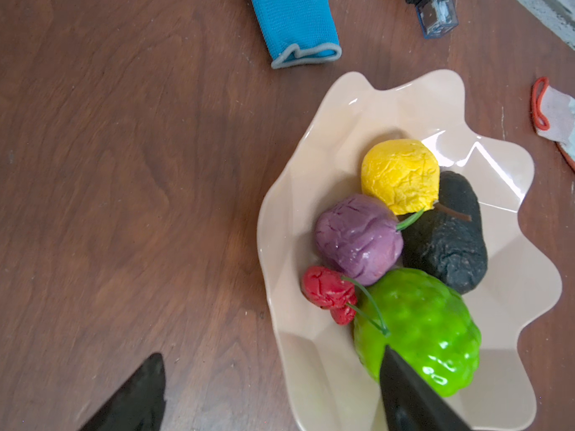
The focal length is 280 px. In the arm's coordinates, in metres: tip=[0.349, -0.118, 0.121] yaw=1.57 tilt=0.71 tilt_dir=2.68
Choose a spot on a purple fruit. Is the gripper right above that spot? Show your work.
Purple fruit: pixel (357, 238)
Spot straight below the gripper: (214, 304)
Error right in the image ≈ 0.079 m
Error up in the image ≈ 0.041 m
Image right, in the arm's axes = (cos(yaw), sin(yaw)) = (cos(1.57), sin(1.57)) = (0.001, 1.000)
Image up, in the arm's axes = (-sin(yaw), cos(yaw)) = (-1.000, 0.001)
Move = error right × image right + error up × image up = 0.079 × (0.001, 1.000) + 0.041 × (-1.000, 0.001) = (-0.041, 0.079) m
Goal = tip + move = (0.349, -0.118) + (-0.041, 0.079) = (0.308, -0.039) m
Length of the move = √((-0.041)² + 0.079²) = 0.089 m
Lined up (within 0.02 m)? 0.089 ≥ 0.02, so no
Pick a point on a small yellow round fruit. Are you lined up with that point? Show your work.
Small yellow round fruit: pixel (399, 165)
Spot straight below the gripper: (214, 304)
Error right in the image ≈ 0.115 m
Error up in the image ≈ 0.089 m
Image right, in the arm's axes = (cos(yaw), sin(yaw)) = (cos(1.57), sin(1.57)) = (0.001, 1.000)
Image up, in the arm's axes = (-sin(yaw), cos(yaw)) = (-1.000, 0.001)
Move = error right × image right + error up × image up = 0.115 × (0.001, 1.000) + 0.089 × (-1.000, 0.001) = (-0.089, 0.115) m
Goal = tip + move = (0.349, -0.118) + (-0.089, 0.115) = (0.260, -0.003) m
Length of the move = √((-0.089)² + 0.115²) = 0.145 m
Lined up (within 0.02 m)? 0.145 ≥ 0.02, so no
